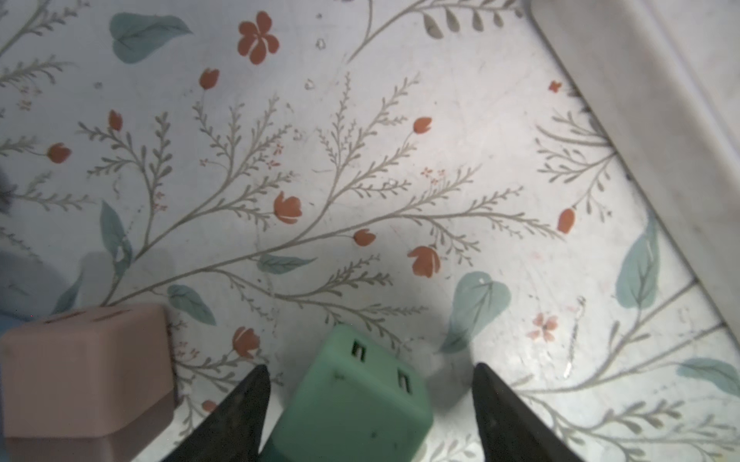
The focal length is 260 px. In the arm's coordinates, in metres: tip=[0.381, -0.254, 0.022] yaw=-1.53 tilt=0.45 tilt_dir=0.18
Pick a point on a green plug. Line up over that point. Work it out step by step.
Green plug: at (360, 399)
Where the gripper would land: (368, 381)
Offset right in the image ≈ -0.001 m
Offset up in the image ≈ 0.005 m, after correcting for the viewing angle (in raw pixels, the point is below the landing spot)
Image right, in the arm's axes = (cos(yaw), sin(yaw)) = (cos(-1.53), sin(-1.53)) = (0.041, -0.999)
Image up, in the arm's axes = (-sin(yaw), cos(yaw)) = (0.999, 0.041)
Move = offset right × image right + offset up × image up = -0.001 × (0.041, -0.999) + 0.005 × (0.999, 0.041) = (0.005, 0.001) m
New position = tip + move = (0.381, -0.254) + (0.005, 0.001) = (0.386, -0.253) m
Length of the move = √(0.005² + 0.001²) = 0.005 m
Lined up already (within 0.02 m)? 0.005 < 0.02, so yes
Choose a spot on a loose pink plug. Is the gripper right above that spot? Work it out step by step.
Loose pink plug: at (88, 372)
Where the gripper would land: (368, 381)
Offset right in the image ≈ -0.087 m
Offset up in the image ≈ 0.011 m
Image right, in the arm's axes = (cos(yaw), sin(yaw)) = (cos(-1.53), sin(-1.53)) = (0.041, -0.999)
Image up, in the arm's axes = (-sin(yaw), cos(yaw)) = (0.999, 0.041)
Move = offset right × image right + offset up × image up = -0.087 × (0.041, -0.999) + 0.011 × (0.999, 0.041) = (0.007, 0.087) m
New position = tip + move = (0.381, -0.254) + (0.007, 0.087) = (0.388, -0.167) m
Length of the move = √(0.007² + 0.087²) = 0.087 m
Lined up (within 0.02 m)? 0.087 ≥ 0.02, so no
